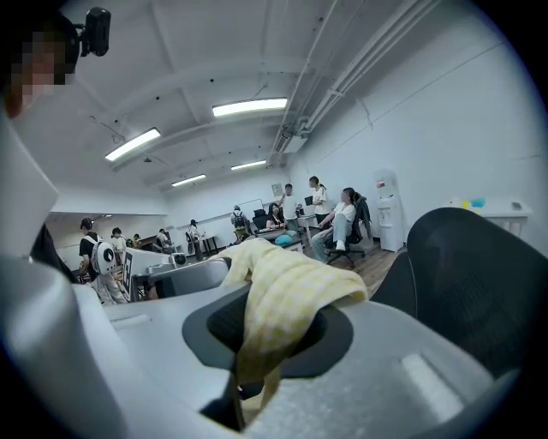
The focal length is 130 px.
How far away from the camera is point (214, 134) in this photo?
2.638m

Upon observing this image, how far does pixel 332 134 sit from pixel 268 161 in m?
2.768

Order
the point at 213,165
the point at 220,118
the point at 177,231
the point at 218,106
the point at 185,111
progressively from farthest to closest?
the point at 177,231, the point at 213,165, the point at 220,118, the point at 185,111, the point at 218,106

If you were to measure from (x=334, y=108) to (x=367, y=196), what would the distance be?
6.512 feet

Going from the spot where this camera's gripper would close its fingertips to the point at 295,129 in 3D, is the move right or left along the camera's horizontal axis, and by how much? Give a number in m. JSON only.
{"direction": "right", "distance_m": 0.634}

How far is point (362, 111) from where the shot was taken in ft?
5.197

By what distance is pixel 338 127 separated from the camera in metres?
2.242

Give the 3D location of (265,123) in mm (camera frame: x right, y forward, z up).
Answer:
(-151, 2768, 2273)

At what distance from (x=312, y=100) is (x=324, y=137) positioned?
917 mm

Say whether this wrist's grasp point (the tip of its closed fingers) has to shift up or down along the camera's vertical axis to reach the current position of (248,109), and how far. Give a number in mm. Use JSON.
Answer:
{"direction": "up", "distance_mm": 1759}

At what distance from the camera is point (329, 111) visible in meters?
2.285

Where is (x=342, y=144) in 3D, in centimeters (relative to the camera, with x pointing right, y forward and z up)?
(150.8, 232.0, 152.8)

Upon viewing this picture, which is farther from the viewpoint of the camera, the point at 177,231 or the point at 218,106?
the point at 177,231

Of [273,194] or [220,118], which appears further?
[273,194]

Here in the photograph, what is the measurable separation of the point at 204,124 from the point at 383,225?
157.49 inches

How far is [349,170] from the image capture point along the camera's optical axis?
93.41 inches

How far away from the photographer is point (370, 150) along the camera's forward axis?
69.73 inches

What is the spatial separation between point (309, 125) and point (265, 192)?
10.672 ft

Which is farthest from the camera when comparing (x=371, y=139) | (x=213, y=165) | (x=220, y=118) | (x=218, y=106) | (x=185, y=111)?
(x=213, y=165)

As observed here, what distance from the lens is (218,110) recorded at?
1533mm

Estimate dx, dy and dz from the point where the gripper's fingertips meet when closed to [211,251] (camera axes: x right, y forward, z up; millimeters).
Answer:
(-2397, 4797, -1349)

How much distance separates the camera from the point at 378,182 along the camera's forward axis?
1.638 metres

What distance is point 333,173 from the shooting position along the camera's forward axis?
9.484 feet

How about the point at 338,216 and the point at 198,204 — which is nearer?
the point at 338,216

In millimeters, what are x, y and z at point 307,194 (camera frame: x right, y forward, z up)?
(1262, 4346, 790)

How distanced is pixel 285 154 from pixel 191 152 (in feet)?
11.186

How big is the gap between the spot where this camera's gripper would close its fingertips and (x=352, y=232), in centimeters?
207.9
